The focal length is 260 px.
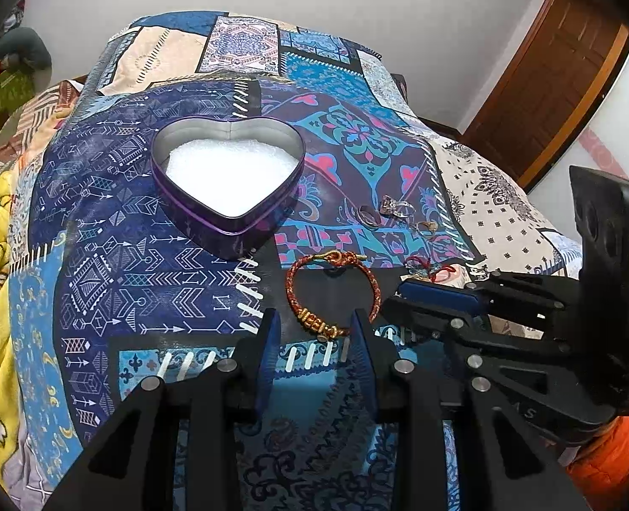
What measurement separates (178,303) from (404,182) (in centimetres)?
21.0

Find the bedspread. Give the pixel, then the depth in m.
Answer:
(146, 250), 0.122 m

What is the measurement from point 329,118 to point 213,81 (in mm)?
129

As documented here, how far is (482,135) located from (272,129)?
7.059 ft

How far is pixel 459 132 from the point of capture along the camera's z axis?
6.006 feet

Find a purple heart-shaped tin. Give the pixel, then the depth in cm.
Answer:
(231, 216), 11.5 cm

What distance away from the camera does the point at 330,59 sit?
1.680 ft

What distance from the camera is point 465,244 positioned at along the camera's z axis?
229mm

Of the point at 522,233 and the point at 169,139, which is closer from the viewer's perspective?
the point at 169,139

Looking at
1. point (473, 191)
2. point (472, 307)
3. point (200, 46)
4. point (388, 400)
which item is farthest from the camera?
point (200, 46)

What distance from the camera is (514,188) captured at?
0.292 meters

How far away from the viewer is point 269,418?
0.311 ft

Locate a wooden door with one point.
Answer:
(540, 98)

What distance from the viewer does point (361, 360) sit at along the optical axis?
91mm

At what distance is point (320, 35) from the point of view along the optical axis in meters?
0.550

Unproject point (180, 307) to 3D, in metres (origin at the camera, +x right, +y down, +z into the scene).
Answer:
(-0.064, 0.025, 0.111)

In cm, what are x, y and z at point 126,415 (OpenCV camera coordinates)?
(-5.5, 4.7, 5.0)

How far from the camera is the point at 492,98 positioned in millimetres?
1397

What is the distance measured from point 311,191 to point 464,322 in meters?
0.137

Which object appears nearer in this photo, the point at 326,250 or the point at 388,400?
the point at 388,400
